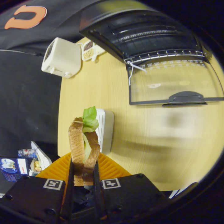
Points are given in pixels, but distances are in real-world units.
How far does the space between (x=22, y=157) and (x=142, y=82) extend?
96.5 centimetres

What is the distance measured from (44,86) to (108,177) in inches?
37.71

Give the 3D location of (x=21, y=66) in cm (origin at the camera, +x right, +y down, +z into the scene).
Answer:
(-72.1, -47.9, 52.2)

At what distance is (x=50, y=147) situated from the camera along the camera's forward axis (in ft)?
2.819

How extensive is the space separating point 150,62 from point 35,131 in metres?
1.016

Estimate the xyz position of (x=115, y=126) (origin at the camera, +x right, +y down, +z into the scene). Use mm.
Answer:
(12, 48, 292)

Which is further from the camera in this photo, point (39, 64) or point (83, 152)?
point (39, 64)

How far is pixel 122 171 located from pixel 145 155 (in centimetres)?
17.1

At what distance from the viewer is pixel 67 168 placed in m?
0.084

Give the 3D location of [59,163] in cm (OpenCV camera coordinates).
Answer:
(-5.5, 6.8, 9.0)

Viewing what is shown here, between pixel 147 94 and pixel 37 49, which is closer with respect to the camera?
pixel 147 94

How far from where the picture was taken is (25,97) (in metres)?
0.623

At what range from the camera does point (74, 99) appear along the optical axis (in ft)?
1.378

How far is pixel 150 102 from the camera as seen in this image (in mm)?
222

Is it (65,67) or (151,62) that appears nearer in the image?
(151,62)

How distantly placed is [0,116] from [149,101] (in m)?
0.997

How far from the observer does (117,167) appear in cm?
9.4

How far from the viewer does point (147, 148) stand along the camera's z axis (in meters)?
0.231

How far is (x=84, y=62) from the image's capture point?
407 mm

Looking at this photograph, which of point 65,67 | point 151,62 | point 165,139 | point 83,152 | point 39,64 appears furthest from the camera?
point 39,64

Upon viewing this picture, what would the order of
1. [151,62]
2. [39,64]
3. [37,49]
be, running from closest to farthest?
1. [151,62]
2. [37,49]
3. [39,64]

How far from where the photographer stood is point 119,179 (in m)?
0.066

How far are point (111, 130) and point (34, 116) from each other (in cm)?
80.1
